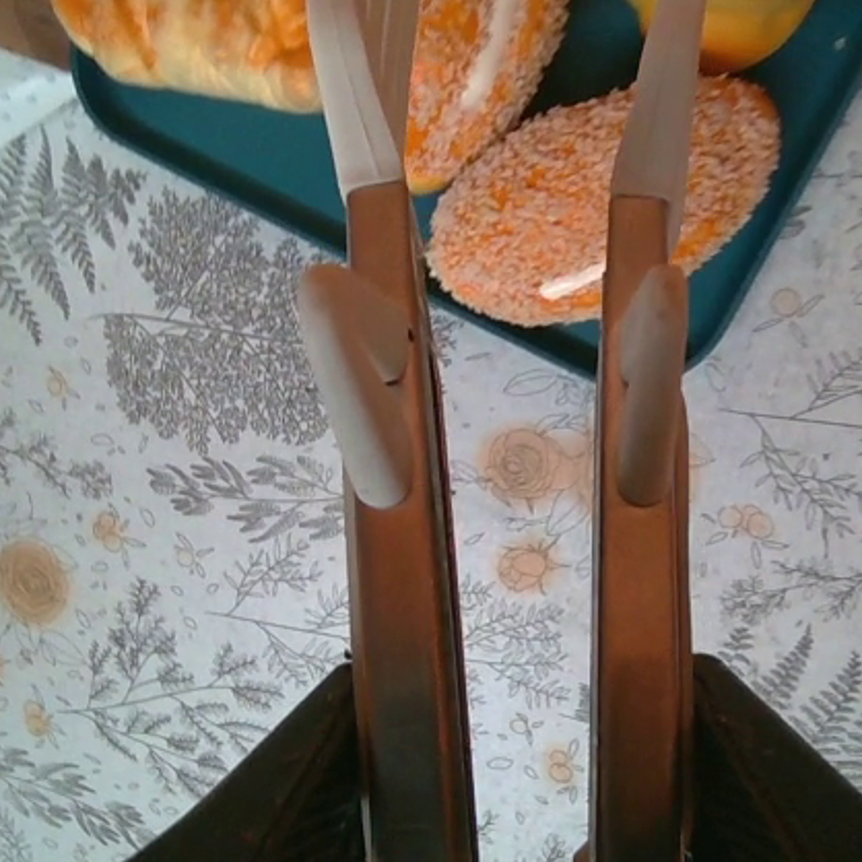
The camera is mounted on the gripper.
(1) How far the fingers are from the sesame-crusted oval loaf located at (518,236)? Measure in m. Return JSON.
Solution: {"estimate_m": 0.16}
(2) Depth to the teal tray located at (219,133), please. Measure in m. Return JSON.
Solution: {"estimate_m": 0.30}
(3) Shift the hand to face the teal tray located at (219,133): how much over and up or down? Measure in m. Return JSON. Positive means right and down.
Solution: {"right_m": -0.11, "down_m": -0.03}
